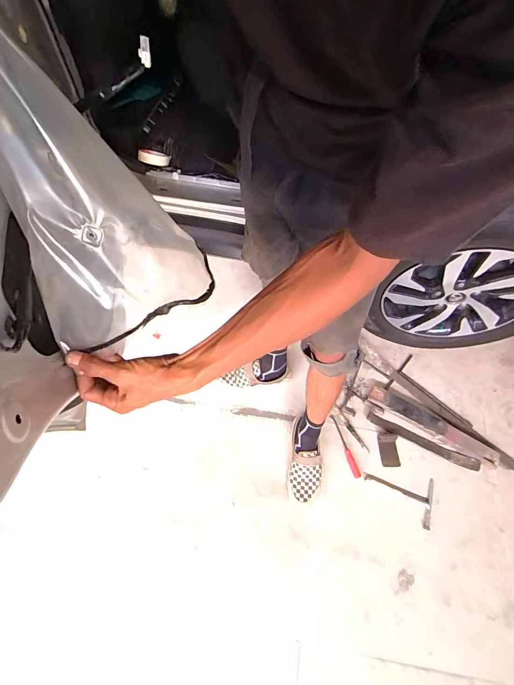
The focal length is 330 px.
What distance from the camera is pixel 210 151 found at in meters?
0.974

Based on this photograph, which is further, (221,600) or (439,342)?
(439,342)

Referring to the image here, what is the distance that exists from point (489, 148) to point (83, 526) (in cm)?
112.4

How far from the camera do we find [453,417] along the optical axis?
1.116 meters

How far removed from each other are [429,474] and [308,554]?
1.495 ft

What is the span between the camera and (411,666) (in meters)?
0.803

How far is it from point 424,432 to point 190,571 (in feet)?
2.712

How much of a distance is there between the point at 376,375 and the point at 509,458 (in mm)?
466

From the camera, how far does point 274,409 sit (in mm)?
1123

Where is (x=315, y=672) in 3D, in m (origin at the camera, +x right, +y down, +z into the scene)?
(0.145, 0.823, 0.818)

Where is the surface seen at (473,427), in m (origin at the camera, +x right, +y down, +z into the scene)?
(0.727, 0.285, 1.102)

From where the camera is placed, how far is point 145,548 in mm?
919

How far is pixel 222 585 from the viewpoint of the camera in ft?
2.900

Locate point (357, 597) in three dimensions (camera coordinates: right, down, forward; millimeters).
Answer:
(268, 680, 875)

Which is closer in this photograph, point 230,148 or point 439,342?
point 230,148

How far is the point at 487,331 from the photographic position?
1.074 m

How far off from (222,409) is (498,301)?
922 mm

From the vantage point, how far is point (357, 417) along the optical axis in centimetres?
111.4

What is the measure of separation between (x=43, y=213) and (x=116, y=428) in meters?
0.876

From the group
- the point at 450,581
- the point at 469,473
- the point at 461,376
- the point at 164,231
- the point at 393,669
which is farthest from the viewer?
the point at 461,376

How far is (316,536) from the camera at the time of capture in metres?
0.944

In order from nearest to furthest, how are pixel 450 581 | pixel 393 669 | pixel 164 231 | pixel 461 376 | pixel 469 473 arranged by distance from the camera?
pixel 164 231 < pixel 393 669 < pixel 450 581 < pixel 469 473 < pixel 461 376

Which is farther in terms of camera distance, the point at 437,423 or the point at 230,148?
the point at 437,423
